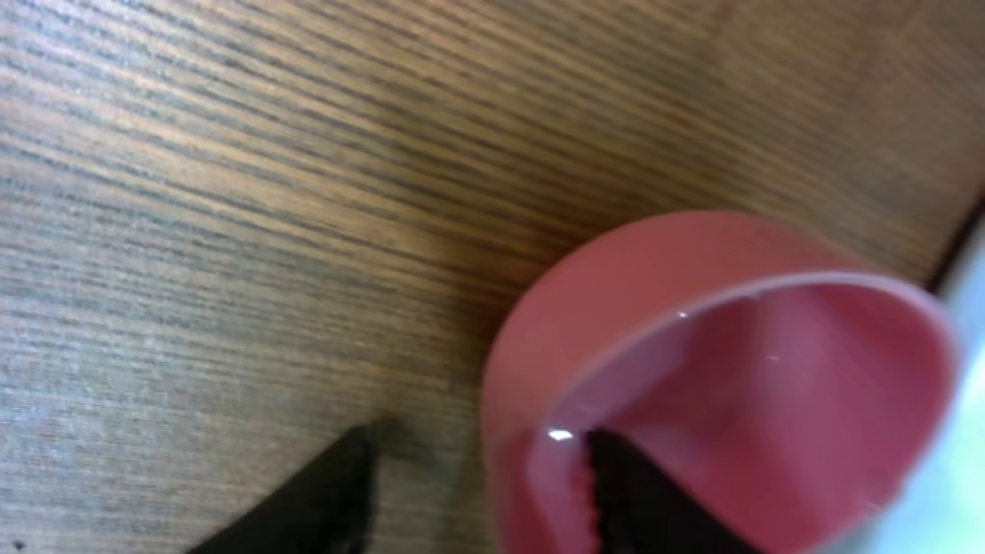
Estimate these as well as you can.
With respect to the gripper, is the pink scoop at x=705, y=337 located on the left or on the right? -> right
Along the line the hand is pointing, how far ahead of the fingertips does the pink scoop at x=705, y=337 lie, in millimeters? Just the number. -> 17
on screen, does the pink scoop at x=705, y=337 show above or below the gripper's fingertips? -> above
